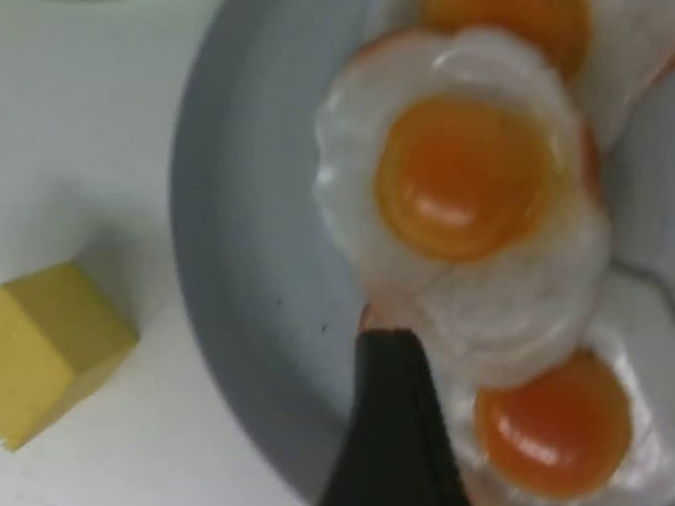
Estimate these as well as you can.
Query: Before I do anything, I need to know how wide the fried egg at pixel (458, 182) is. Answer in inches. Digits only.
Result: 2.7
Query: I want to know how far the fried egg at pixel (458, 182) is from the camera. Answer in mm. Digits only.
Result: 216
